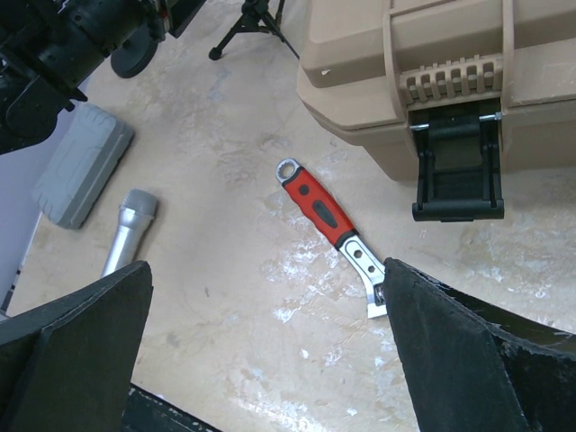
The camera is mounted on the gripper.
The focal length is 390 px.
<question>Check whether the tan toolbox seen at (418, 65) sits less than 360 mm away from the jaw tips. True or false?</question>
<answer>true</answer>
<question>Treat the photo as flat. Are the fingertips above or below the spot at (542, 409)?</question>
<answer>above</answer>
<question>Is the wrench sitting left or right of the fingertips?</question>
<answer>right</answer>
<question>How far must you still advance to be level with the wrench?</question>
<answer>238 mm</answer>
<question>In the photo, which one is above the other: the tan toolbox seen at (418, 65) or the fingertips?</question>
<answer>the tan toolbox seen at (418, 65)</answer>
